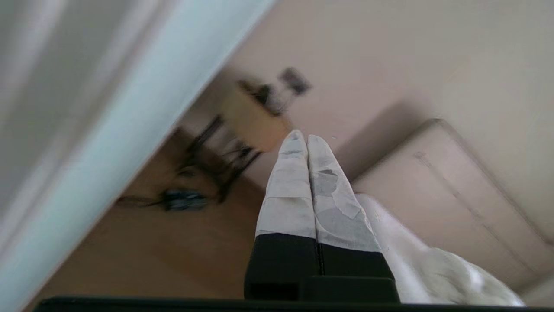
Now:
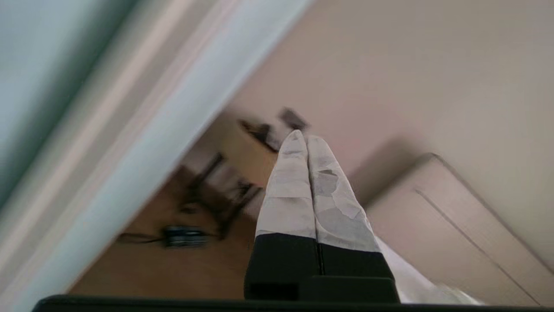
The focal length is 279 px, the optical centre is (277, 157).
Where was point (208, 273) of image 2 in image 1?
[209, 235]
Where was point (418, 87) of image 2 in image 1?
[429, 47]
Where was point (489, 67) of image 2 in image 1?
[508, 26]
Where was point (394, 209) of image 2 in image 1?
[394, 174]
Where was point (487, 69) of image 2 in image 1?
[506, 28]
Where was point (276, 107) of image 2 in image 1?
[278, 68]
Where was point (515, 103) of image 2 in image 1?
[530, 66]
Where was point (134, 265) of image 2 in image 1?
[135, 229]
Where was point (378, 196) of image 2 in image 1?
[380, 161]
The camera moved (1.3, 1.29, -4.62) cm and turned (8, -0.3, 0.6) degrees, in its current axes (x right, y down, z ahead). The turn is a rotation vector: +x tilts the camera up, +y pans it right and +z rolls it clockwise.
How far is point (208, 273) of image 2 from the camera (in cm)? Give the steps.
Same point in image 1: (209, 235)
Lens distortion: small
Corrected for the turn = (209, 235) rotated by (-8, 0.3, -0.6) degrees = (208, 280)
Disparity in y = 280 − 273 = 7 px, too small to triangulate
Depth by eye ≈ 143.6 cm
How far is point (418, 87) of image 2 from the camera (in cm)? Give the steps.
Same point in image 1: (429, 47)
Lens distortion: small
Corrected for the turn = (429, 47) rotated by (-8, 0.3, -0.6) degrees = (423, 88)
Disparity in x = 423 − 418 = 5 px, too small to triangulate
Depth by eye ≈ 182.8 cm
